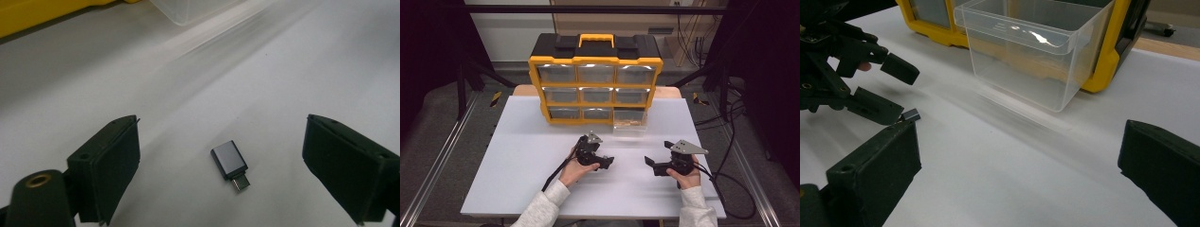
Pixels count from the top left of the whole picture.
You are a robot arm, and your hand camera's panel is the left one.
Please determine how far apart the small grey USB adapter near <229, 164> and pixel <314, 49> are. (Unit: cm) 13.3 centimetres
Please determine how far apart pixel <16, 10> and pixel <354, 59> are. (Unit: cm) 25.2 centimetres
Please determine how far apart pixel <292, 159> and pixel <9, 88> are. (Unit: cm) 17.8 centimetres
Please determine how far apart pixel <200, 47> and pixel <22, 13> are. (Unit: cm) 11.7 centimetres
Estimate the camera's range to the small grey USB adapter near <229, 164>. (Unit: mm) 113 millimetres
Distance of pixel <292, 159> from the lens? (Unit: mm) 126 millimetres
